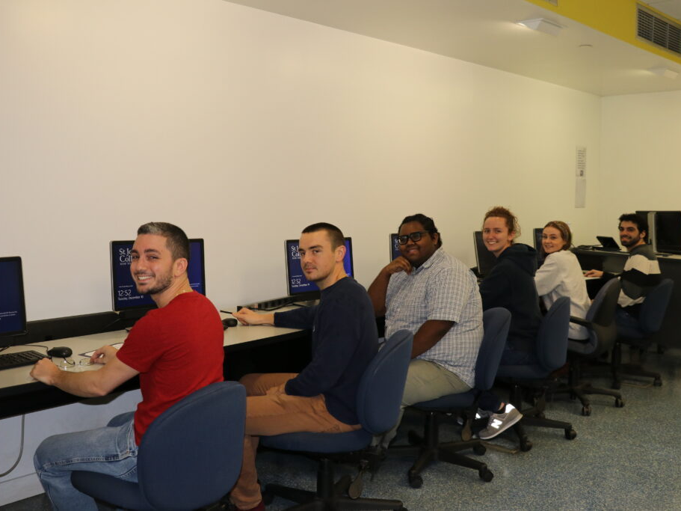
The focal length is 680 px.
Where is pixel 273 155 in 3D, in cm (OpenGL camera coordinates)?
(-42, 62, -425)

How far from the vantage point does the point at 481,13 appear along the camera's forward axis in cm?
432

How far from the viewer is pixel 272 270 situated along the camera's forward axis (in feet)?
14.2

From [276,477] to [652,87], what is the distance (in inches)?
234

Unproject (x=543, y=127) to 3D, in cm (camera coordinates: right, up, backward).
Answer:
(202, 128, -675)

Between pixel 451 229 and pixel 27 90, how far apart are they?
3.58m

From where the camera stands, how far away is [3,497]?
3.16 m

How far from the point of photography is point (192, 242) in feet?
11.5

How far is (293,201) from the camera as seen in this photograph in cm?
439

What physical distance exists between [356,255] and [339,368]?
7.90ft

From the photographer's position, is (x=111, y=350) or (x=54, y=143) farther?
(x=54, y=143)

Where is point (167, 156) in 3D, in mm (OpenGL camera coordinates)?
(-933, 531, -3673)

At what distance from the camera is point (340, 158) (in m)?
4.70

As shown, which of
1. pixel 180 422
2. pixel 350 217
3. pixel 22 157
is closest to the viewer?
pixel 180 422

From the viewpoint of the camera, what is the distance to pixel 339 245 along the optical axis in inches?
112

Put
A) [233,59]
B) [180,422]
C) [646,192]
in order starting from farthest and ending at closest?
[646,192] → [233,59] → [180,422]

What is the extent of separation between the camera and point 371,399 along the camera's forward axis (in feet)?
8.18

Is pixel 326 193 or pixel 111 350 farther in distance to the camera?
pixel 326 193

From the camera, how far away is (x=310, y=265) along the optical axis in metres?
2.80

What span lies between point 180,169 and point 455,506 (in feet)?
7.33

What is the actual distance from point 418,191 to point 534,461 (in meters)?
2.43

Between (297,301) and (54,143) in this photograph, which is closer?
(54,143)

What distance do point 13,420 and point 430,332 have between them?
1.96 m
